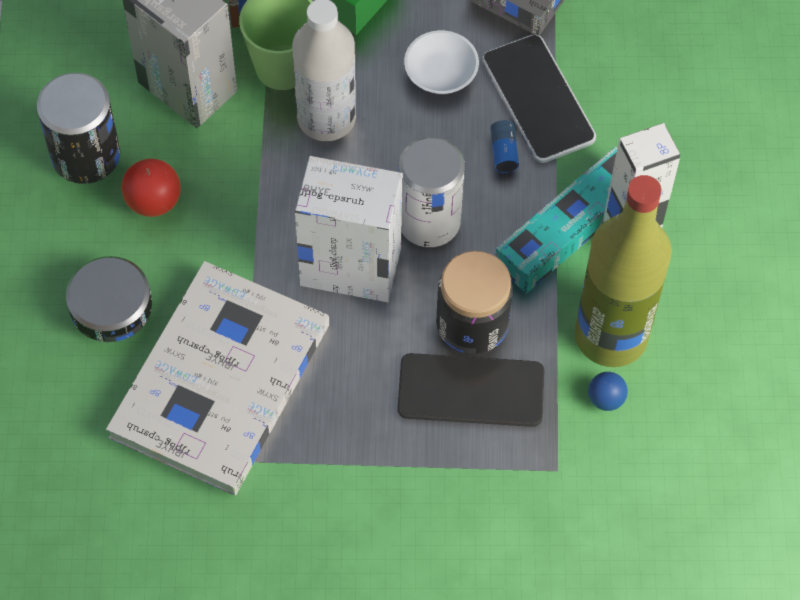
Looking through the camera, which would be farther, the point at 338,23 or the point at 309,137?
the point at 309,137

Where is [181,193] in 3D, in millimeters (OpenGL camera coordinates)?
(-231, 113, -2234)

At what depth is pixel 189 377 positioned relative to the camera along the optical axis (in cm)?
211.4

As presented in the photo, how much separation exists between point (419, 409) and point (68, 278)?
393 millimetres

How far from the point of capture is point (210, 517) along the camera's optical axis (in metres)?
2.073

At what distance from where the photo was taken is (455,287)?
2079 millimetres

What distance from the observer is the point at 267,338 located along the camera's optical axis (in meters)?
2.134

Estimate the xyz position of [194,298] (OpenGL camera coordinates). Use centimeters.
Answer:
(-21.0, 0.2, -215.3)

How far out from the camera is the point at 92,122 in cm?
214.5

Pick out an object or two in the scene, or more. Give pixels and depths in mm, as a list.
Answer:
- box (349, 228): 2051 mm
- can (79, 128): 2141 mm

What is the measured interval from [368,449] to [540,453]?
0.172m

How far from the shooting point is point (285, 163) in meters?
2.251

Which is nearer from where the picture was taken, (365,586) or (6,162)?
(365,586)

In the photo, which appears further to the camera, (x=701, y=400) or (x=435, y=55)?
(x=435, y=55)

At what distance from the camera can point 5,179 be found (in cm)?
224.0

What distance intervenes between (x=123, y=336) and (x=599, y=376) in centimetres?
48.3

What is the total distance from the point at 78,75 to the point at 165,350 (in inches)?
11.80

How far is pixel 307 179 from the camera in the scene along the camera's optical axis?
205.8 cm
